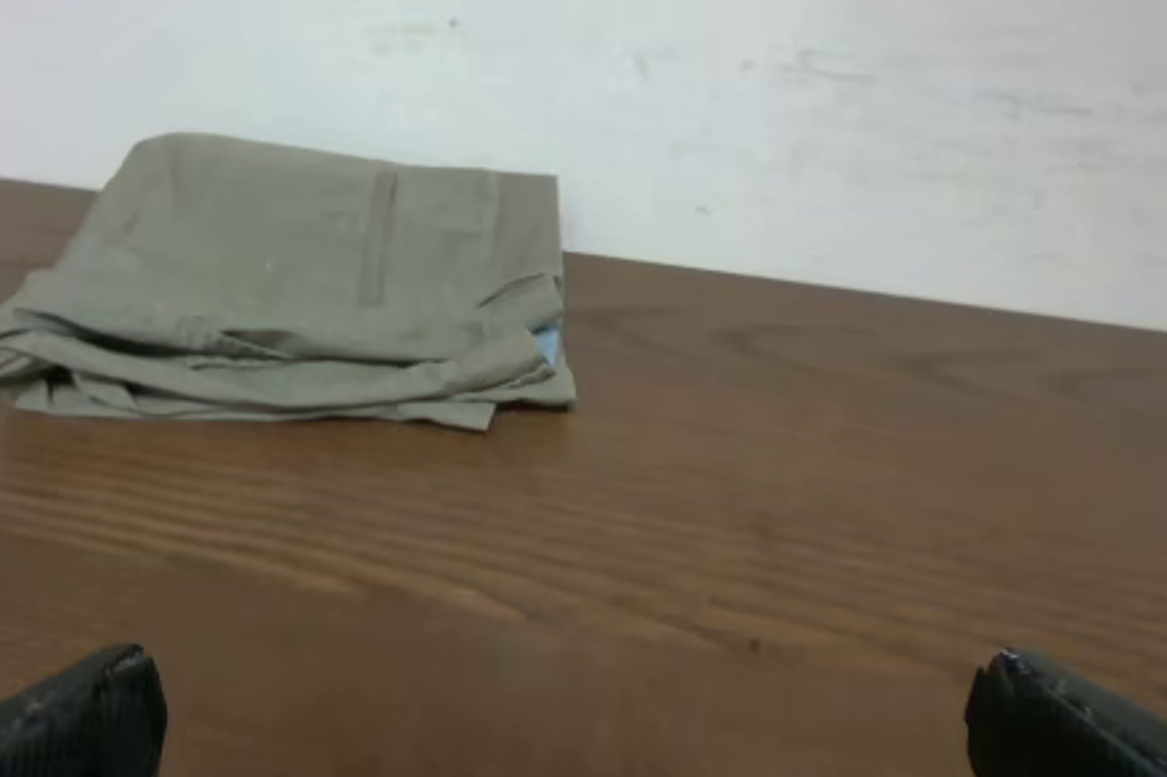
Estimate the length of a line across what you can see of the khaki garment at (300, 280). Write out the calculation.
Real size ≈ 27.4 cm
Edges: (35, 272), (560, 289)
Size in pixels = √((560 − 35)² + (289 − 272)²) = 525 px
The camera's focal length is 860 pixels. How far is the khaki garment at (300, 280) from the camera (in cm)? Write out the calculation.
Depth = focal length × real size ÷ size in pixels = 860 × 27.4 ÷ 525 = 44.9 cm
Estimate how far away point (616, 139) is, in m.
0.574
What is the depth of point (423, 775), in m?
0.265
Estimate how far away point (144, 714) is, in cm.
9.0
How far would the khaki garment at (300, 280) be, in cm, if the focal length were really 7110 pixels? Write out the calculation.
Depth = focal length × real size ÷ size in pixels = 7110 × 27.4 ÷ 525 = 371.1 cm
